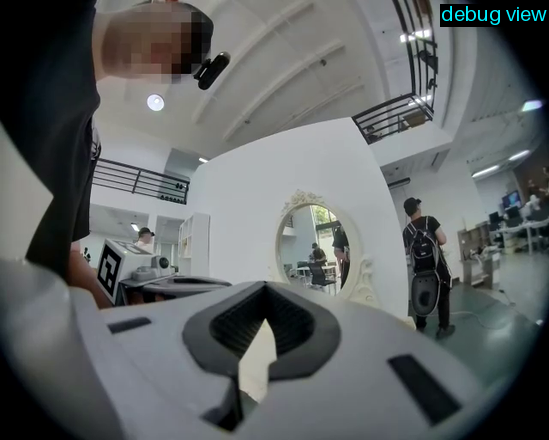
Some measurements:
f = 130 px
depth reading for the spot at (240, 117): 3.97 m
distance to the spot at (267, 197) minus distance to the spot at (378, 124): -1.05 m
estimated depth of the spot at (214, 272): 1.51 m
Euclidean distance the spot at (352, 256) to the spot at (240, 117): 5.40 m
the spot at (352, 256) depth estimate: 0.55 m
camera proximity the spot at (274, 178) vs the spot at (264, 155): the spot at (274, 178)
